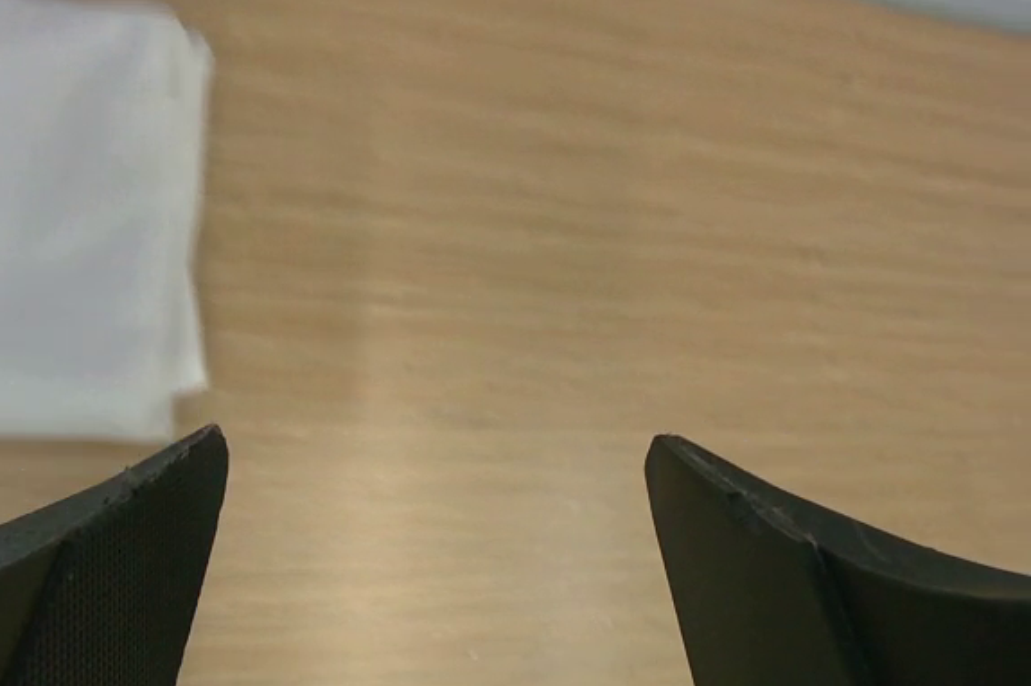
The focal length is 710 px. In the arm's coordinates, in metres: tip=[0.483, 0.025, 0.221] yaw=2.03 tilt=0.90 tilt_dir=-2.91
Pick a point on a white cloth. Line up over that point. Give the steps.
White cloth: at (44, 114)
Going straight down, the gripper lands at: (326, 391)
Error right in the image ≈ -0.125 m
Error up in the image ≈ 0.124 m
Image right, in the arm's axes = (cos(yaw), sin(yaw)) = (cos(2.03), sin(2.03)) = (-0.443, 0.896)
Image up, in the arm's axes = (-sin(yaw), cos(yaw)) = (-0.896, -0.443)
Move = error right × image right + error up × image up = -0.125 × (-0.443, 0.896) + 0.124 × (-0.896, -0.443) = (-0.056, -0.167) m
Target = tip + move = (0.483, 0.025) + (-0.056, -0.167) = (0.427, -0.142) m
Distance to move = √((-0.056)² + (-0.167)²) = 0.176 m
Already lined up (within 0.02 m)? 0.176 ≥ 0.02, so no
